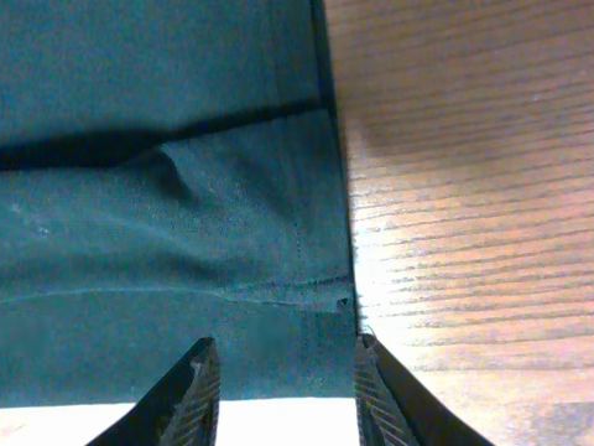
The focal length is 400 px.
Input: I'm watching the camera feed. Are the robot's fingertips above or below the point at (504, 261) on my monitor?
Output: below
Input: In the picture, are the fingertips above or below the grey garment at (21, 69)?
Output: below
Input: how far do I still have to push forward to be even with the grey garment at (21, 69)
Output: 10 centimetres
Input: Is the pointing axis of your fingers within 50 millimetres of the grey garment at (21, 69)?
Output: no
